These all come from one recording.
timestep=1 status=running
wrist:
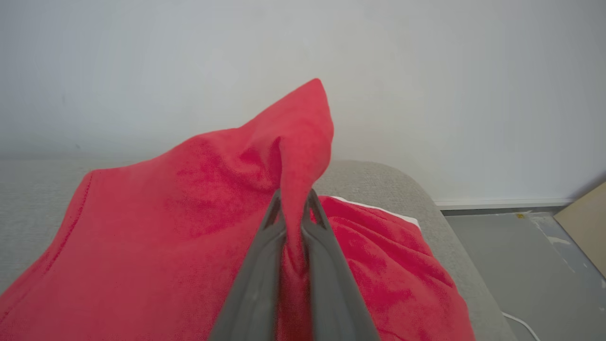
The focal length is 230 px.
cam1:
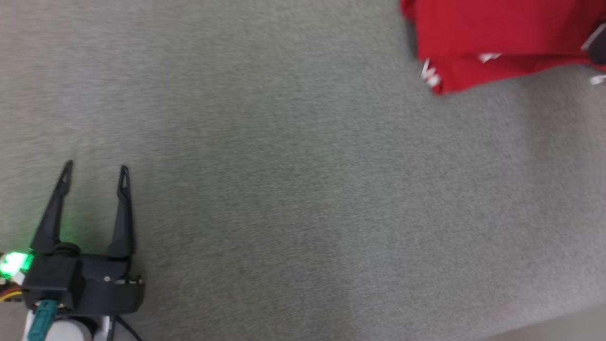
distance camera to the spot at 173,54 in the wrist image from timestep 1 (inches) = 12.3
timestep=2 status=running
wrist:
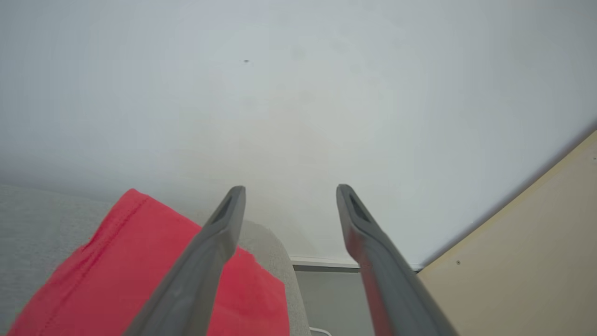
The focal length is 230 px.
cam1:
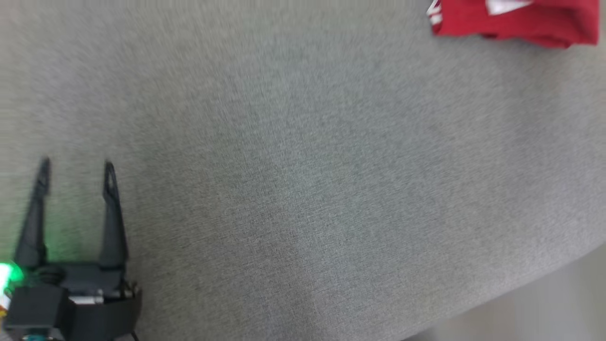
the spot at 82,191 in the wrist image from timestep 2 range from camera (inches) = 16.5
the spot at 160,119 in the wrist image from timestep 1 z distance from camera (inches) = 15.0
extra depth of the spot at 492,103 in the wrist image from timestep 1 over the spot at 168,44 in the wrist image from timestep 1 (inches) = 4.1
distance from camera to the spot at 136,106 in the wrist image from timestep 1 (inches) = 14.2
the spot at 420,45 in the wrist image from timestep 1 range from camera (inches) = 13.1
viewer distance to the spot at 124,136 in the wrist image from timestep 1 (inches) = 15.6
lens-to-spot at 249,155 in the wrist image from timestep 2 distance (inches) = 16.4
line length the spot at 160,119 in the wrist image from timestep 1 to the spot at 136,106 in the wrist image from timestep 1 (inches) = 1.4
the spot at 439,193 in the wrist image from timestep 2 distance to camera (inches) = 20.5
